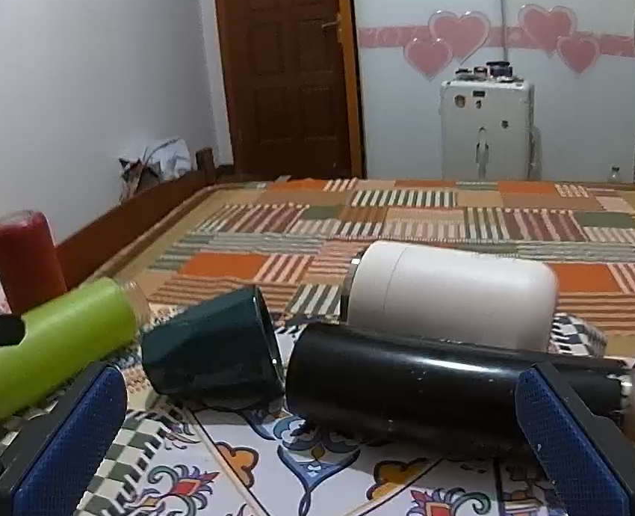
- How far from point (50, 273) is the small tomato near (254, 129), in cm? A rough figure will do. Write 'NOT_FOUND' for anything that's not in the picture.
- NOT_FOUND
- Between point (214, 376) and point (627, 197), what's closest to the camera?
- Point (214, 376).
- Can you estimate how far point (246, 178) is from the black flask near (431, 388), in cm? A rough figure will do. Write 'NOT_FOUND' for anything that's not in the picture.
- 276 centimeters.
- Estimate, in the real 3D scene, the distance from point (438, 499) to the dark teal cup near (214, 347). [cm] A rough figure will do. Write 'NOT_FOUND' for anything that's not in the picture.
- 16 centimeters.
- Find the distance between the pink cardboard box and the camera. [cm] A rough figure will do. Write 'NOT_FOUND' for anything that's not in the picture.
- NOT_FOUND
- Which is nearest the camera out of point (347, 191) and point (181, 20)?
- Point (347, 191).
